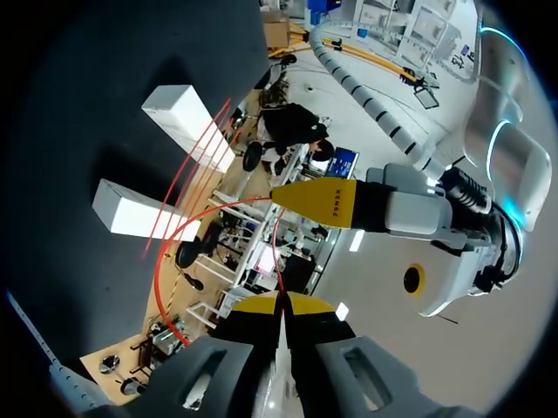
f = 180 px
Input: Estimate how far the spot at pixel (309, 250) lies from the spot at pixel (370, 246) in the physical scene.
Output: 293.0 cm.
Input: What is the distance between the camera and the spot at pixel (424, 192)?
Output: 7.8 cm.
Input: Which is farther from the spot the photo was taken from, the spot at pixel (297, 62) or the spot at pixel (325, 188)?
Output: The spot at pixel (297, 62).
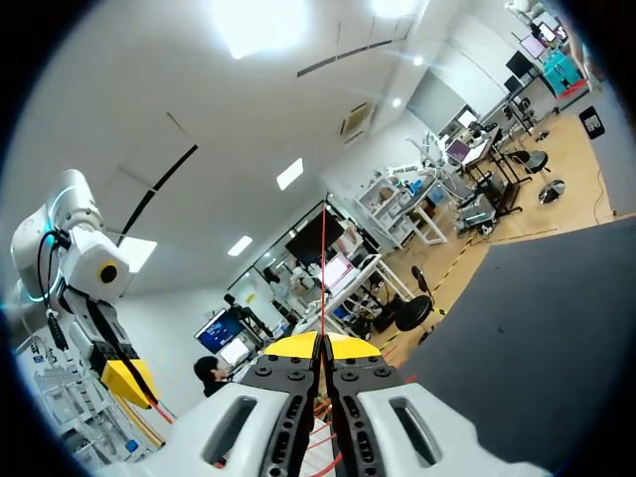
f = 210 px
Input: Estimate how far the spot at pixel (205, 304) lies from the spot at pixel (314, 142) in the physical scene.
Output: 417.9 cm.
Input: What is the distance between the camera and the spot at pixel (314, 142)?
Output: 332.1 cm.
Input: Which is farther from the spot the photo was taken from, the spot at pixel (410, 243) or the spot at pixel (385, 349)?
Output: The spot at pixel (410, 243).
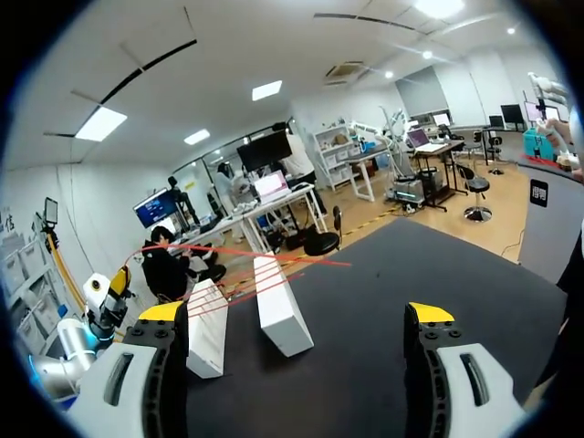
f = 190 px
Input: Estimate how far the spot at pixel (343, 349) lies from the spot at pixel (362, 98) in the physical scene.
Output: 575.6 cm.
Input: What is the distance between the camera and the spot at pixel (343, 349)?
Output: 29.5 cm.
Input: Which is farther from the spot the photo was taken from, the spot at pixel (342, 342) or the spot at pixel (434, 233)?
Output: The spot at pixel (434, 233).
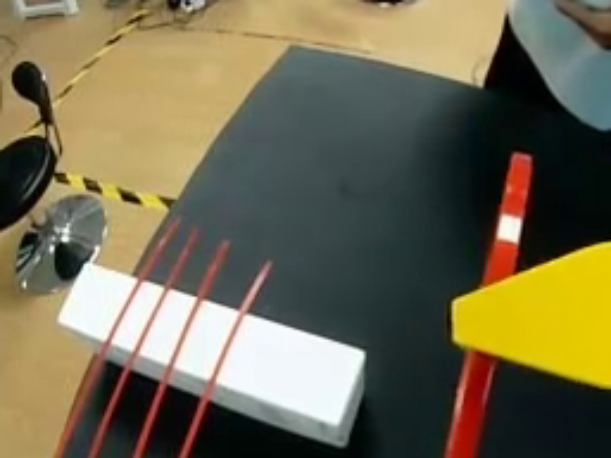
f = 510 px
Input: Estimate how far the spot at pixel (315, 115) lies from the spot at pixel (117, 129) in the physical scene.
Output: 145.9 cm.
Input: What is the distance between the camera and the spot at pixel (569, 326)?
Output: 7.8 cm.
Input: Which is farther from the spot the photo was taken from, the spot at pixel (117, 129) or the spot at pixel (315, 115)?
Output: The spot at pixel (117, 129).
